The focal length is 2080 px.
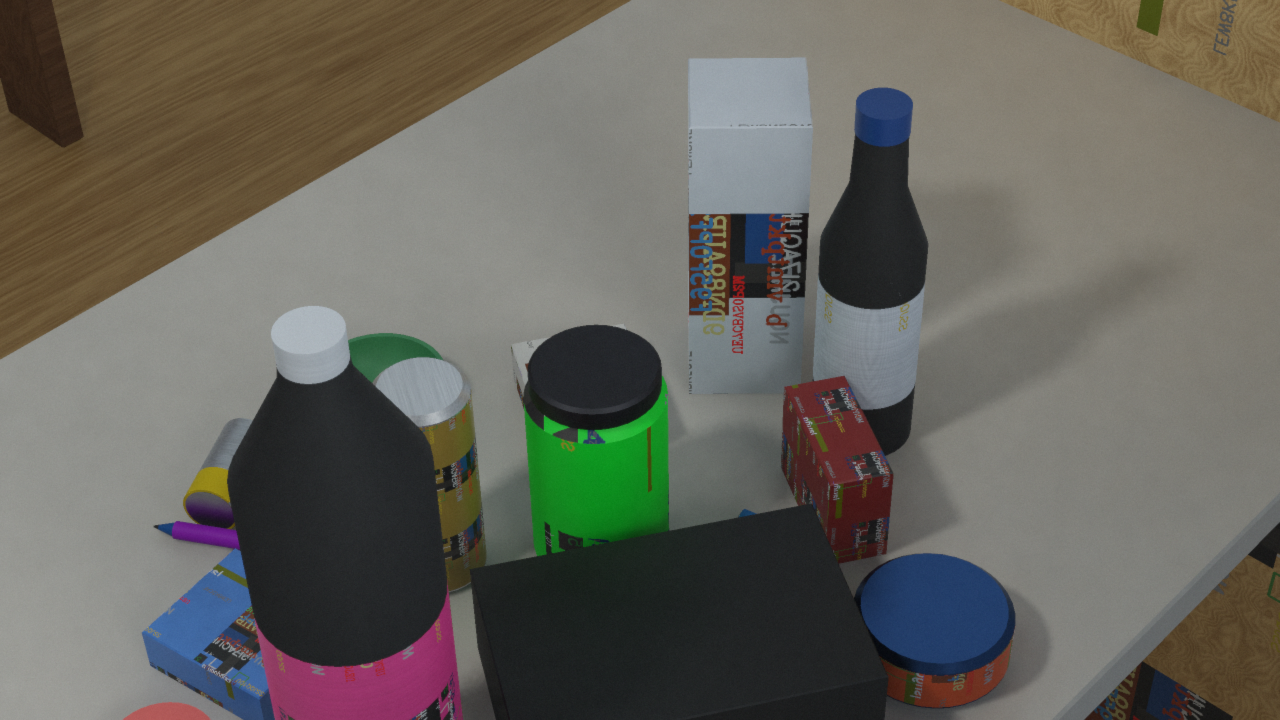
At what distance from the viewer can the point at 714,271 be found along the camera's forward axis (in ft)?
3.944

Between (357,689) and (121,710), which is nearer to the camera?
(357,689)

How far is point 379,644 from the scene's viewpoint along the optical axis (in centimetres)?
90.3

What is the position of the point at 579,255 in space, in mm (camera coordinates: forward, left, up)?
(1370, 40, 69)

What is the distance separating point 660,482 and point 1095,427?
290mm

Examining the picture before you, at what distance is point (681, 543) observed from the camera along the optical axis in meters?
1.085

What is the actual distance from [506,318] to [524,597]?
0.997ft

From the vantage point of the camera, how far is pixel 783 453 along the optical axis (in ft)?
3.950

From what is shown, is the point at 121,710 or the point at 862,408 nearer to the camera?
the point at 121,710

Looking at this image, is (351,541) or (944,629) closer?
(351,541)

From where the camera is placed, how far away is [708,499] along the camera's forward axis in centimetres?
119.8

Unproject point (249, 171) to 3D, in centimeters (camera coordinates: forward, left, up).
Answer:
(276.4, 52.0, 25.1)

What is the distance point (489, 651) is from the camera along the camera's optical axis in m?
1.041

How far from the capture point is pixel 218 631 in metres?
1.091

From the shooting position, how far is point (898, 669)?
106.4 cm

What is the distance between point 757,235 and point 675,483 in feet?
0.499

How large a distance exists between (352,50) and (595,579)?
2.032 meters
